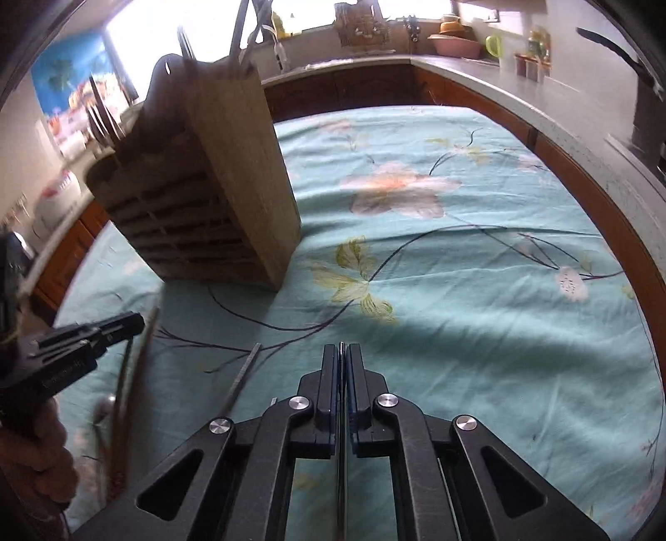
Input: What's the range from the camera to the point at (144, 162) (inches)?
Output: 4.0 inches
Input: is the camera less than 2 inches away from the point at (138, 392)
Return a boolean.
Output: False
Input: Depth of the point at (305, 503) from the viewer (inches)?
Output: 3.6 inches
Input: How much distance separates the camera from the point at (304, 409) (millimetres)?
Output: 74 millimetres
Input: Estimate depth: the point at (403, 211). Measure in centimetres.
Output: 19.6 centimetres
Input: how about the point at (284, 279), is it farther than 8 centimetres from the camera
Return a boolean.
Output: True
